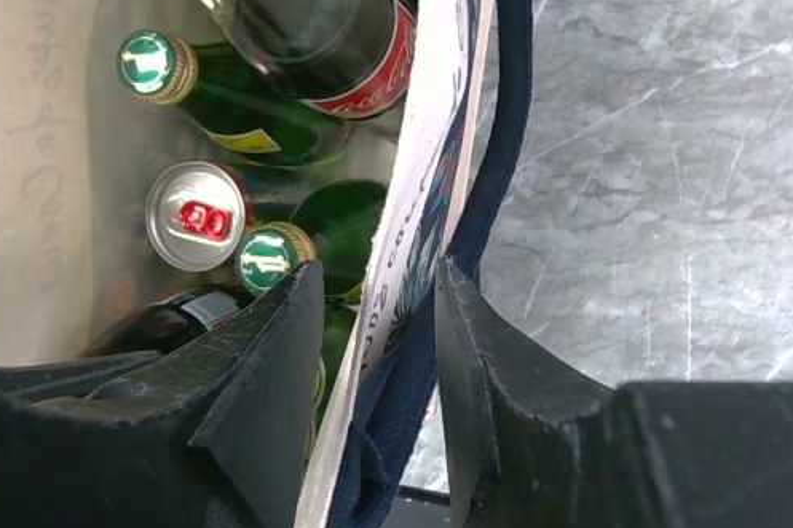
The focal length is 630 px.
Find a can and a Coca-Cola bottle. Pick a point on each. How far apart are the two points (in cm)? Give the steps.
Can: at (197, 212), depth ≈ 29.2 cm
Coca-Cola bottle: at (307, 5), depth ≈ 19.3 cm
Offset across the image ≈ 9.3 cm
Depth offset = 29.2 − 19.3 = 9.9 cm
Straight-line distance = √(offset across the image² + depth offset²) = √(9.3² + 9.9²) = 13.6 cm
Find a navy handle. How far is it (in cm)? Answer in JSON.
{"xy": [394, 394], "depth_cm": 19.3}
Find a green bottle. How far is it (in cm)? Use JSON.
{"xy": [252, 120], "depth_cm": 30.2}
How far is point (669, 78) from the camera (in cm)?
37.1
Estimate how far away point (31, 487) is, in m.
0.042
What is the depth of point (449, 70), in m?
0.177
